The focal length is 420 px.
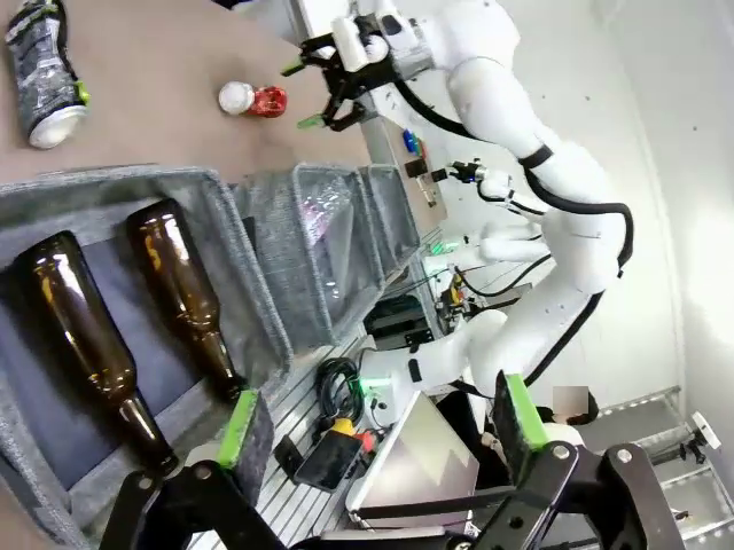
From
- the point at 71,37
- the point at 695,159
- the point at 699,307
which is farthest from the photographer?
the point at 699,307

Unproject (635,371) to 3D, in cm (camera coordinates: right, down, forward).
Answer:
(270.1, 91.2, 352.2)

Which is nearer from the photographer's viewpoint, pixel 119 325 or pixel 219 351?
pixel 119 325

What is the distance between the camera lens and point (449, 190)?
11.549ft

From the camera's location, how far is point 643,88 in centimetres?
245.4

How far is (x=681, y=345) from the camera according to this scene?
10.545 feet

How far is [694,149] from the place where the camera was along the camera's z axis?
207.4 centimetres

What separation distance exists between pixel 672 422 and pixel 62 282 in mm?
4535

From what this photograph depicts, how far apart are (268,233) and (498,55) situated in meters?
0.382

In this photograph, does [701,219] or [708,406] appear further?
[708,406]

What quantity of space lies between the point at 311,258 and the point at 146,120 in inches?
9.52

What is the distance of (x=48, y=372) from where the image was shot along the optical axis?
0.234m

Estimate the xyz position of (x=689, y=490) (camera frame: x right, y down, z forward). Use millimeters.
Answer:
(2396, 1561, 2128)

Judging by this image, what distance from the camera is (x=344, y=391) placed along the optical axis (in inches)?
36.34

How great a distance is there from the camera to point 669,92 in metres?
2.106

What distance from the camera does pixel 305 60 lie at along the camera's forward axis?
551mm

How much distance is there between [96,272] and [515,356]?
0.777m

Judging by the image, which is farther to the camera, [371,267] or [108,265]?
[371,267]

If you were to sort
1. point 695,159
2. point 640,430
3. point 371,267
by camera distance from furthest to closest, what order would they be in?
point 640,430, point 695,159, point 371,267

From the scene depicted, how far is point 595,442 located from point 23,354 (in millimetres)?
4376

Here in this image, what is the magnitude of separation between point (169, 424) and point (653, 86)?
133.22 inches

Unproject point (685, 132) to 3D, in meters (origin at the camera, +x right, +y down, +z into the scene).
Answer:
(2.162, -1.016, 2.113)

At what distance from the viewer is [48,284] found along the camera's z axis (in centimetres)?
21.6
